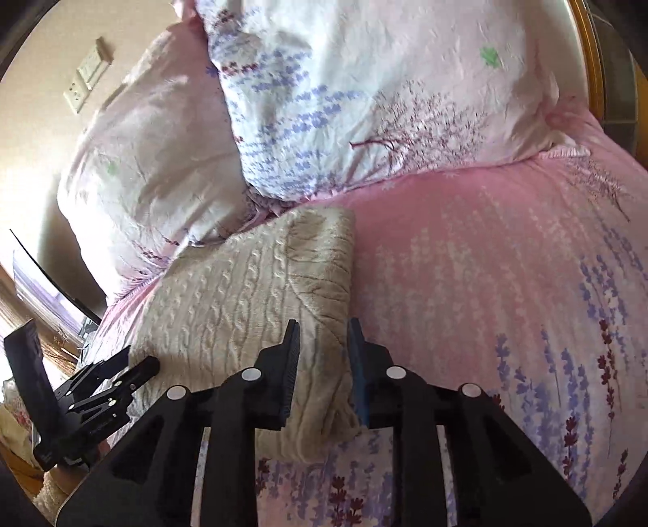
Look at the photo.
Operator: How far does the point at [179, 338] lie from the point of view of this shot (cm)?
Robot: roughly 18.3 cm
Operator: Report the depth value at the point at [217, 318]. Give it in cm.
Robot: roughly 18.1 cm
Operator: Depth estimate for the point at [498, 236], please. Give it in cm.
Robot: roughly 17.7 cm
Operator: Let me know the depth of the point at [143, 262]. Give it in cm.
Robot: roughly 36.7 cm
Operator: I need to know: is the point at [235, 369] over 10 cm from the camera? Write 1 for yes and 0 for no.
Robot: 1
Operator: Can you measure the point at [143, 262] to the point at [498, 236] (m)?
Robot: roughly 0.512 m
